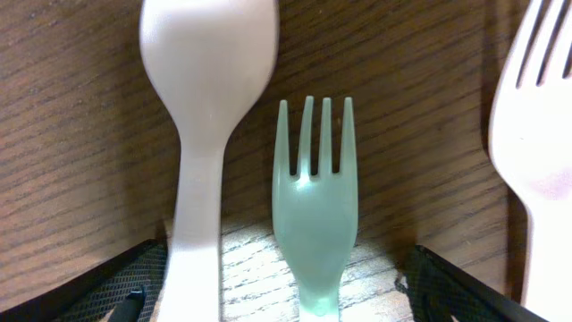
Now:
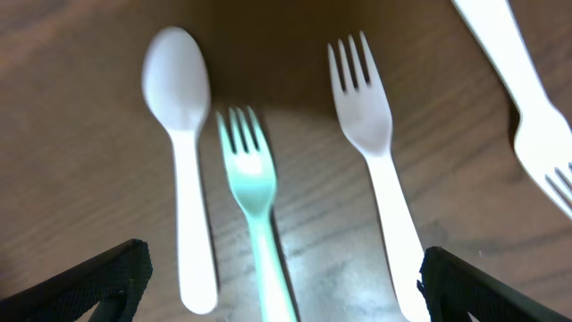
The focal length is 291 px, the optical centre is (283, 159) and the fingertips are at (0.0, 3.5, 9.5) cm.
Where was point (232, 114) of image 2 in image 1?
[310, 108]
